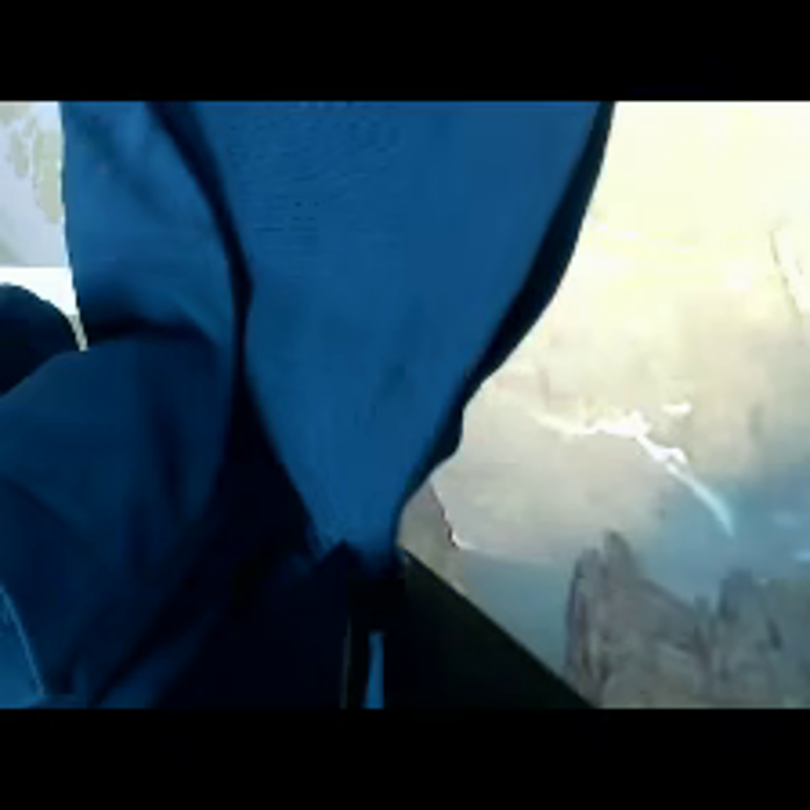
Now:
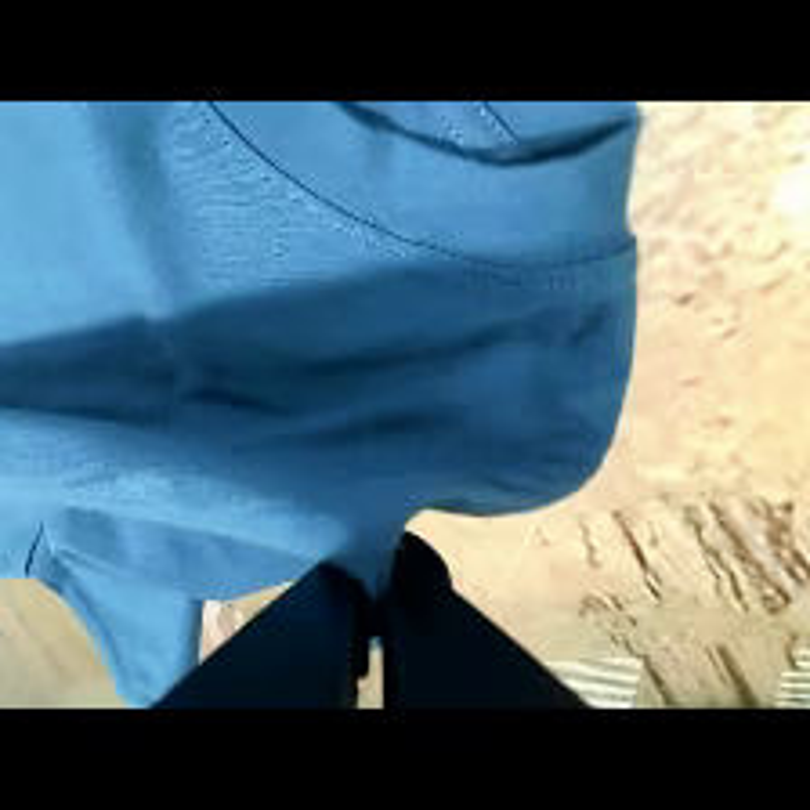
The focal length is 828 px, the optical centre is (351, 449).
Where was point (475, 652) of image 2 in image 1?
on the gripper
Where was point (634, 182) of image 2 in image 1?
out of view
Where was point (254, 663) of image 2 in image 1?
on the gripper
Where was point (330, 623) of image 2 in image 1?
on the gripper
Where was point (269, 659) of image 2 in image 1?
on the gripper
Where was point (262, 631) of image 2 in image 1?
on the gripper
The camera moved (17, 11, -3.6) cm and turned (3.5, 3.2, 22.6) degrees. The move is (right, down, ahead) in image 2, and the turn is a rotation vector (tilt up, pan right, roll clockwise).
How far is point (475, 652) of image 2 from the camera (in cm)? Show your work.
In image 1: it moves with the camera, so can't triangulate
Estimated depth: about 14.1 cm
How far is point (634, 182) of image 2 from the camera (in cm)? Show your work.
In image 1: out of view, so can't triangulate
Estimated depth: about 18.8 cm
